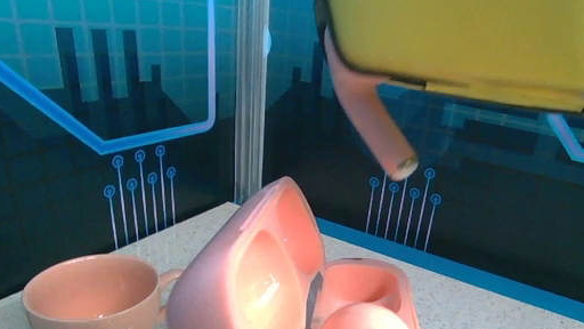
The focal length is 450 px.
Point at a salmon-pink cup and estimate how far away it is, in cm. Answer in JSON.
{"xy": [90, 307], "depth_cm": 47.1}
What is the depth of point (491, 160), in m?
0.66
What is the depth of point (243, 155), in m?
0.83
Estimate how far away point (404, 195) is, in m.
0.74
